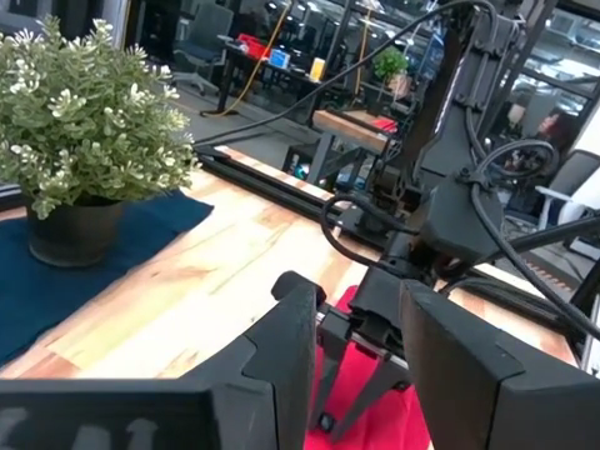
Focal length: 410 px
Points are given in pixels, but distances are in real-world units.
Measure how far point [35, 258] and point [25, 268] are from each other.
1.9 centimetres

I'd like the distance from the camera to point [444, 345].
7.5 centimetres

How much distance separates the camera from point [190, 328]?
39.8 centimetres

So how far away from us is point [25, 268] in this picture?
38.6 centimetres

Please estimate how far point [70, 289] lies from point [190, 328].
11.7 centimetres

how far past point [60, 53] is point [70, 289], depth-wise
6.6 centimetres

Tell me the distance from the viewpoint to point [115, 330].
36.5 centimetres

